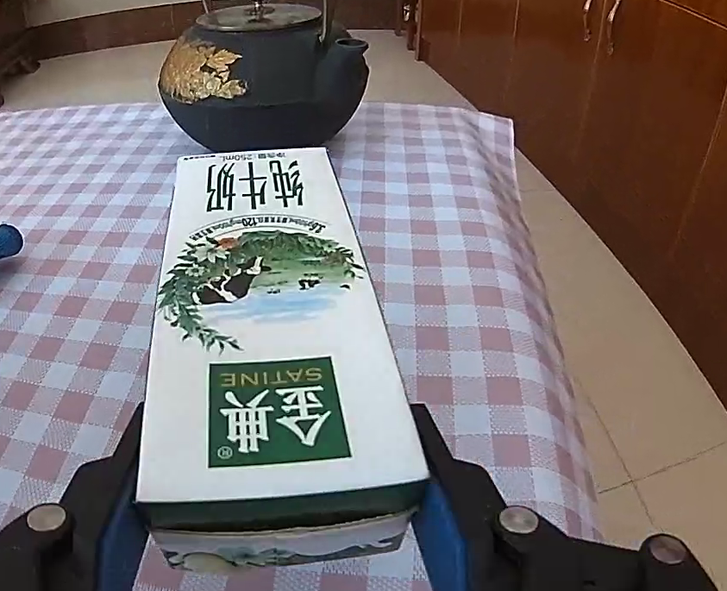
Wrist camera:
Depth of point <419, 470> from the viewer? 9.0 cm.
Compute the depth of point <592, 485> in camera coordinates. 21.2 cm.
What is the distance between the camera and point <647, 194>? 93.9 cm.
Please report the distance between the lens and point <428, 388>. 21.2 cm.
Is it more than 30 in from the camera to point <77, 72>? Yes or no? Yes.
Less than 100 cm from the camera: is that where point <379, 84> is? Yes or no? No.
